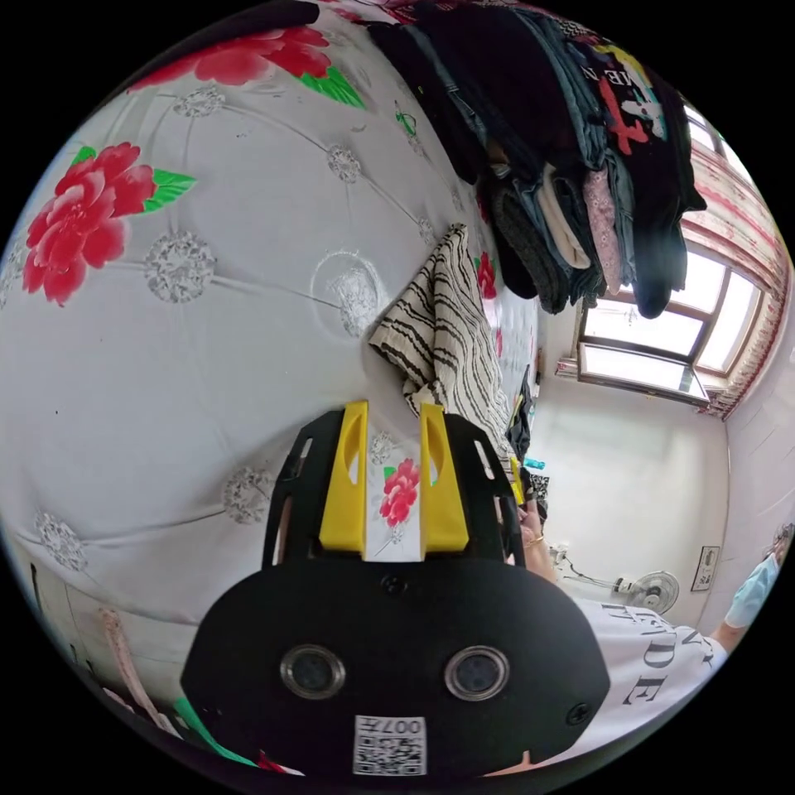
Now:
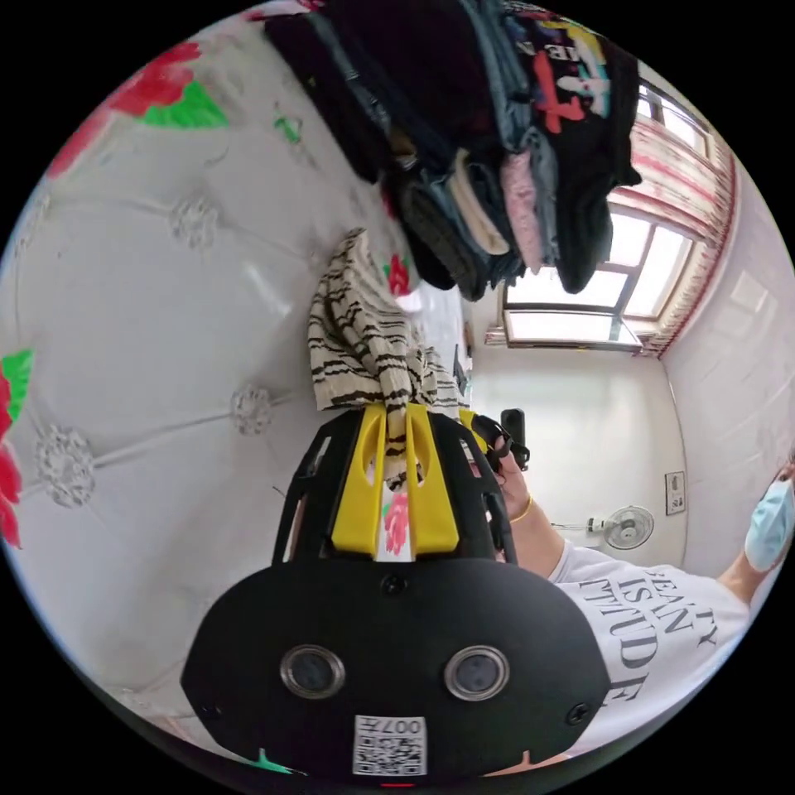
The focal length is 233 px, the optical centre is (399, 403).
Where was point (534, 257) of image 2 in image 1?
[614, 274]
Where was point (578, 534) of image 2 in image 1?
[604, 591]
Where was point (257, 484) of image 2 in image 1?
[342, 381]
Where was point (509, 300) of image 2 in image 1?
[586, 332]
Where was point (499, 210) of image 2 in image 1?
[583, 224]
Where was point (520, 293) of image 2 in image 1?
[598, 326]
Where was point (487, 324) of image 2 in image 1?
[560, 353]
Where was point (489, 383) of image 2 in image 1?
[552, 415]
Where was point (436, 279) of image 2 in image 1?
[520, 287]
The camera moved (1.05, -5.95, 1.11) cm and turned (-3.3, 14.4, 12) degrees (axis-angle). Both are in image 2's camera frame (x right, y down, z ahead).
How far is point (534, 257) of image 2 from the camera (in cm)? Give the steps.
Same point in image 1: (614, 274)
Lens distortion: too large to triangulate
Estimated depth ≈ 35.3 cm
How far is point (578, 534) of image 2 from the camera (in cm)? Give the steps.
Same point in image 1: (604, 591)
Lens distortion: too large to triangulate
Estimated depth ≈ 149.6 cm
